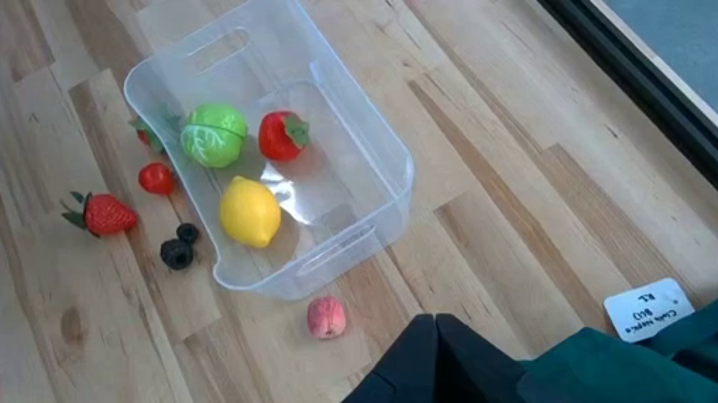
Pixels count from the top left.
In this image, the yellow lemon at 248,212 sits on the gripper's left.
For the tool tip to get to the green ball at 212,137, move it 154 mm left, 16 mm up and 277 mm forward.
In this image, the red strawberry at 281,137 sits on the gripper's left.
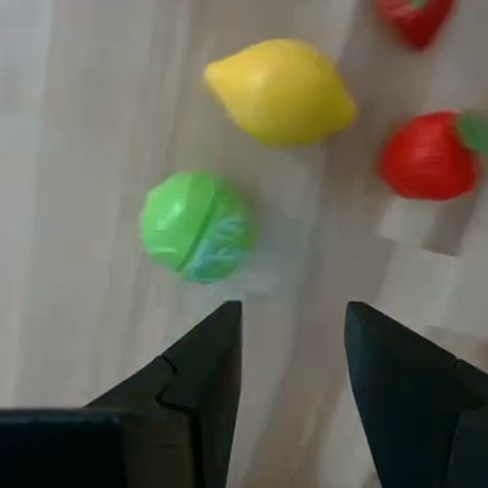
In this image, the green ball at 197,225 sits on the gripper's left.
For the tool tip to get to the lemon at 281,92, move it 3 mm left, 54 mm up and 83 mm forward.
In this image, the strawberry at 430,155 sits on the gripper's right.
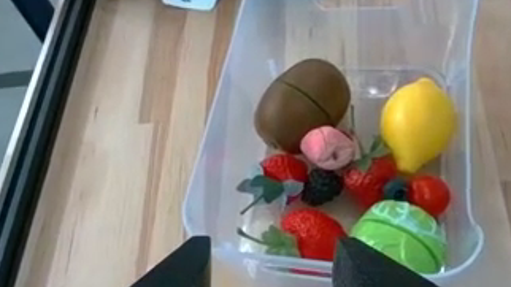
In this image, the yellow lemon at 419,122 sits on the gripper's right.
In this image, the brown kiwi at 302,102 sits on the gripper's right.
